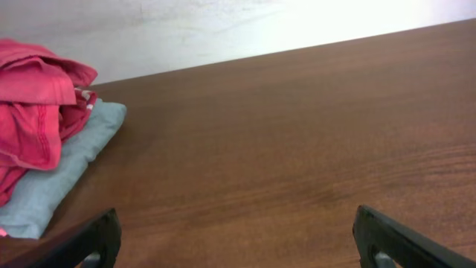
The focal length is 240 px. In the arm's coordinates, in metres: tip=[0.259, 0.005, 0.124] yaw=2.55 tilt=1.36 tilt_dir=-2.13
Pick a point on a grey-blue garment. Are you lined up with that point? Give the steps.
Grey-blue garment: at (43, 187)
Where the gripper would land if lowered straight down: below the picture
Offset right in the picture ~ -0.241 m
Offset up in the picture ~ 0.124 m
Picture right, in the arm's axes = (cos(yaw), sin(yaw)) = (cos(2.55), sin(2.55)) = (-0.830, 0.558)
Picture up, in the arm's axes = (-sin(yaw), cos(yaw)) = (-0.558, -0.830)
Move = offset right * picture right + offset up * picture up = -0.241 * (-0.830, 0.558) + 0.124 * (-0.558, -0.830) = (0.131, -0.237) m
Target = tip + move = (0.259, 0.005) + (0.131, -0.237) = (0.390, -0.232) m
Length of the move = sqrt(0.131**2 + (-0.237)**2) = 0.271 m
Lined up (within 0.02 m)? 0.271 >= 0.02, so no
